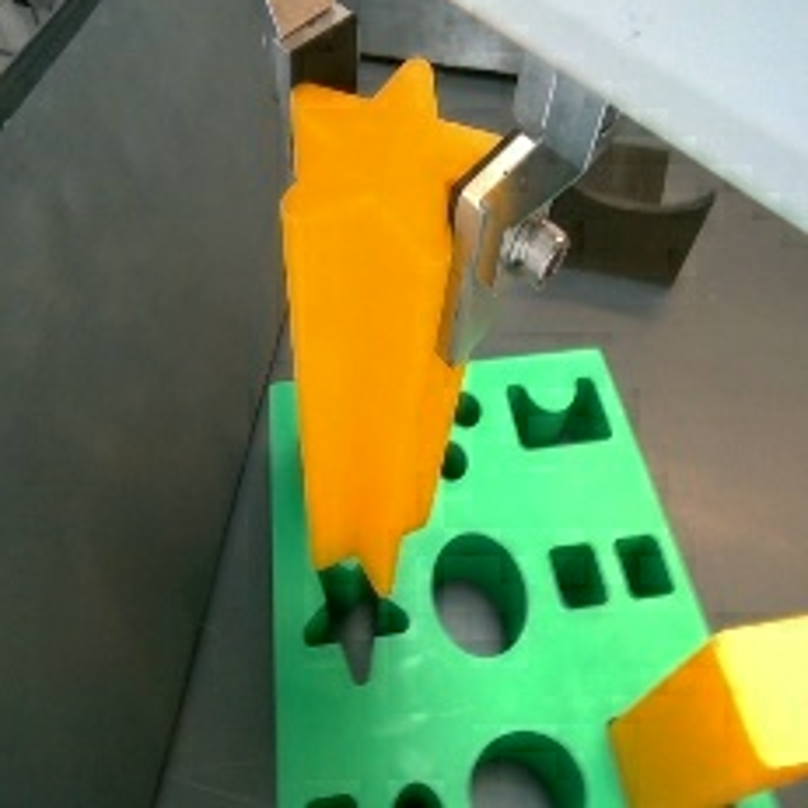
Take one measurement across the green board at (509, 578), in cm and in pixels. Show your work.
Real size ≈ 23.0 cm
Edge pixels: (274, 578), (687, 578)
Apparent size = 687 − 274 = 413 px
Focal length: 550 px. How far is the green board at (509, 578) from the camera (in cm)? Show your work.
Depth = focal length × real size ÷ apparent size = 550 × 23.0 ÷ 413 = 30.6 cm
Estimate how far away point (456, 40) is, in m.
0.63
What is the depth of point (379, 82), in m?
0.63
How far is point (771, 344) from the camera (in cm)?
45.1
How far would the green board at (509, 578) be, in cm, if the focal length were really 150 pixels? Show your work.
Depth = focal length × real size ÷ apparent size = 150 × 23.0 ÷ 413 = 8.4 cm
